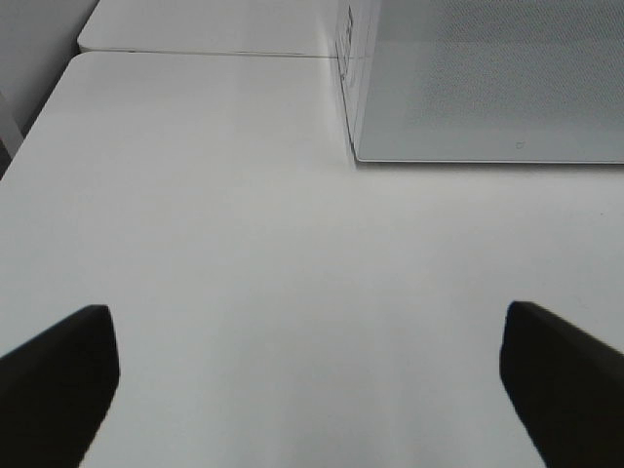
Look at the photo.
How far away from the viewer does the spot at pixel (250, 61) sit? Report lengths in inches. Around 26.1 in.
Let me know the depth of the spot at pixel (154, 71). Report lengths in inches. Around 25.3 in.
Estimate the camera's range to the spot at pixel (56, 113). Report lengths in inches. Around 22.7 in.
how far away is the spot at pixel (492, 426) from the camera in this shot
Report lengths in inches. Around 13.4 in.
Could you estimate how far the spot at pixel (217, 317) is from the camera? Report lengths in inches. Around 15.5 in.
